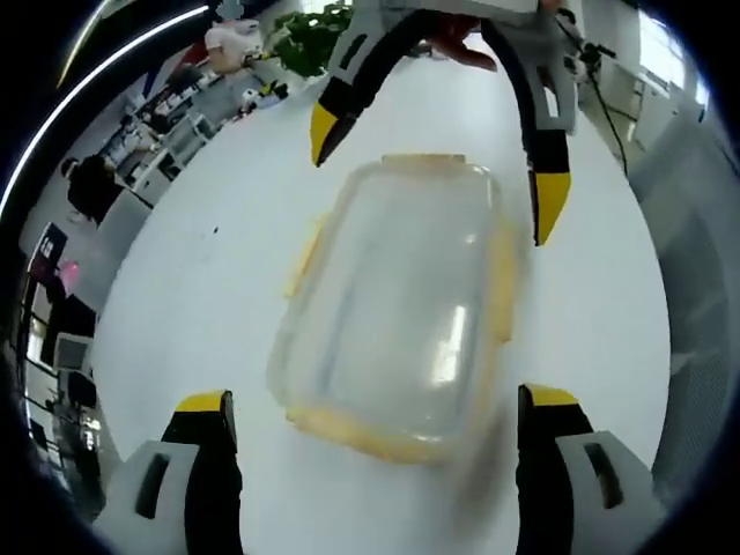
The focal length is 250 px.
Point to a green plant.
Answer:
(306, 35)

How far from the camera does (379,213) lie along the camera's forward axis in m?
0.243

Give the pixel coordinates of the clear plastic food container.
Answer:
(399, 301)

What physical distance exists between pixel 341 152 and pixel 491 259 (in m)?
0.261

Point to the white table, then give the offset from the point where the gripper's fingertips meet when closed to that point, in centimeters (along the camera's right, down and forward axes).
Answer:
(174, 254), offset (-37.3, -9.4, 21.4)

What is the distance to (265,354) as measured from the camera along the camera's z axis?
199 millimetres

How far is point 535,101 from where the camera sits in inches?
3.04

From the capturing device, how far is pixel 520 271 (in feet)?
0.582

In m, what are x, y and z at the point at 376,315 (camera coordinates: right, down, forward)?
(0.000, 0.029, 0.192)

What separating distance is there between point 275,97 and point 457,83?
23.89 inches

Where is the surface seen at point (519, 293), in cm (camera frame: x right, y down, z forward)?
(11.2, 1.2, 16.9)

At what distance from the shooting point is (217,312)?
0.238m

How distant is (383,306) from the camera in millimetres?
194

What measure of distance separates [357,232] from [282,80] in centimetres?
82.4

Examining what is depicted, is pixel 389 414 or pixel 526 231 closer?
pixel 389 414

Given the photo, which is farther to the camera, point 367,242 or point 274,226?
point 274,226

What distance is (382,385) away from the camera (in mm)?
165

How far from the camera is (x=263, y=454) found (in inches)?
5.98

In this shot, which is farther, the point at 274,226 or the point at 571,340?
the point at 274,226

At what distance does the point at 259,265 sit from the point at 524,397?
26.8cm
